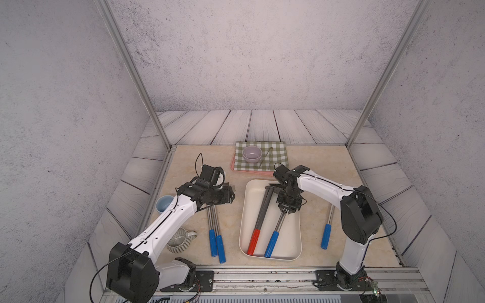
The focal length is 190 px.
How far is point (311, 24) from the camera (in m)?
0.775
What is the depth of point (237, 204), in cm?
98.5
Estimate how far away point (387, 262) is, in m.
0.794
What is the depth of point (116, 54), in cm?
80.0
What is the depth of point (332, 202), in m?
0.552
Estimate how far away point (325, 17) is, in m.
0.758
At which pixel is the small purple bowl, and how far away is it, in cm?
(251, 154), 114.0 cm
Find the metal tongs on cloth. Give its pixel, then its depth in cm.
(270, 149), 120.0 cm
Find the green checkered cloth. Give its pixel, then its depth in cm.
(269, 150), 119.5 cm
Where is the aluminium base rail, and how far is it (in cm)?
(227, 282), 75.8 cm
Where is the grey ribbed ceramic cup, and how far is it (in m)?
(179, 244), 0.770 m
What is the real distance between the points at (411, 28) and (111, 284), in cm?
129.1
